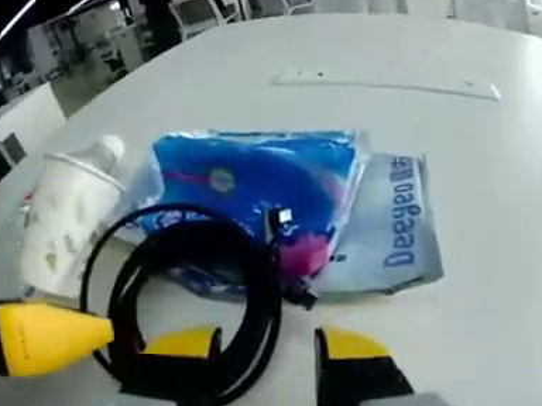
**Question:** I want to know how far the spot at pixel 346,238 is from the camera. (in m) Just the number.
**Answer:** 0.159

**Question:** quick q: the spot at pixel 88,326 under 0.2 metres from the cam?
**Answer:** Yep.

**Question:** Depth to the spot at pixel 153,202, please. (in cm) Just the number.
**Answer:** 19.4

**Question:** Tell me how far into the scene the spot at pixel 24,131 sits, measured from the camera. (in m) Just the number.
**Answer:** 1.302

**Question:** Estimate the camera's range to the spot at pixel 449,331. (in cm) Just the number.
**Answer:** 11.7

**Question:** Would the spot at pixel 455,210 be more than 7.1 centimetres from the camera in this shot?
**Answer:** Yep.

